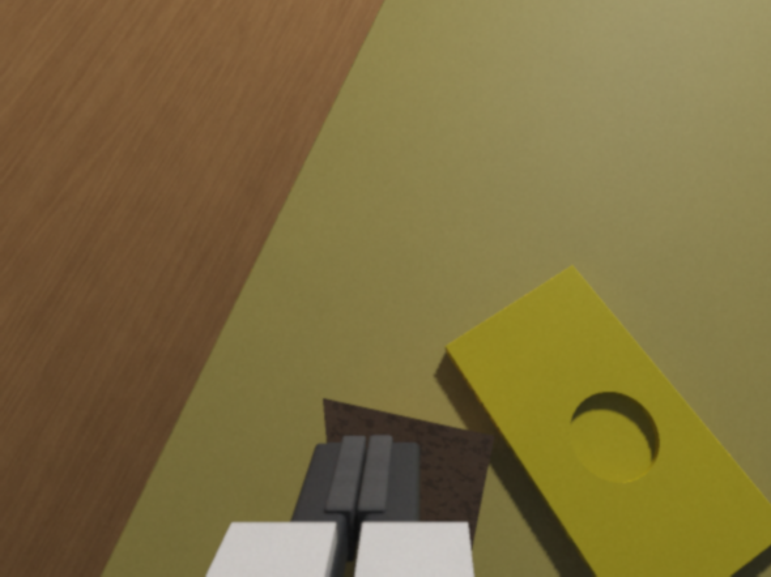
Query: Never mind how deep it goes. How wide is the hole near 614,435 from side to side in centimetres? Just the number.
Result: 3.7
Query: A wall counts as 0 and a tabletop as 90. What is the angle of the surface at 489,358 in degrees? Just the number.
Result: 90
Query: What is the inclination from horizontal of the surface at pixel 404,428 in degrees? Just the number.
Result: 56
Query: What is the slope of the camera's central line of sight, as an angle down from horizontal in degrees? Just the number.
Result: 68
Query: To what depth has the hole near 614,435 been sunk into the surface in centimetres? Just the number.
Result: 0.6
